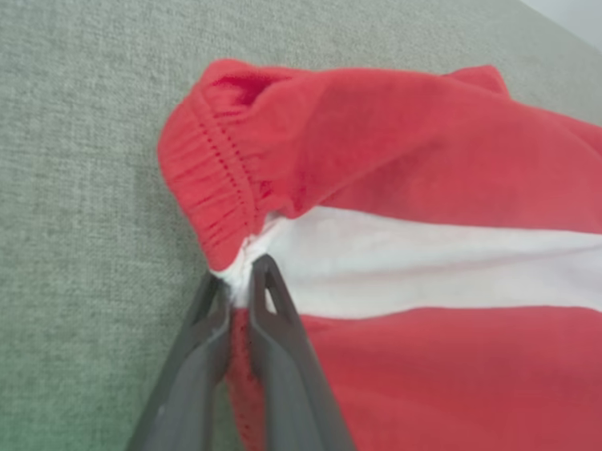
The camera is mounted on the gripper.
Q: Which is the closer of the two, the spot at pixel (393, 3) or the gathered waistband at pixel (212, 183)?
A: the gathered waistband at pixel (212, 183)
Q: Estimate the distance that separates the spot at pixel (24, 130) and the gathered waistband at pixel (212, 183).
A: 5 cm
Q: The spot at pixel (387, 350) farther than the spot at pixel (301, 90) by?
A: 2 cm
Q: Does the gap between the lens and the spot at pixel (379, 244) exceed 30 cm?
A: no
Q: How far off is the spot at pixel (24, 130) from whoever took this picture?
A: 9 cm
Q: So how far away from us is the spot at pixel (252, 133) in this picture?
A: 9 cm
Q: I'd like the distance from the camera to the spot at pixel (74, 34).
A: 11 cm
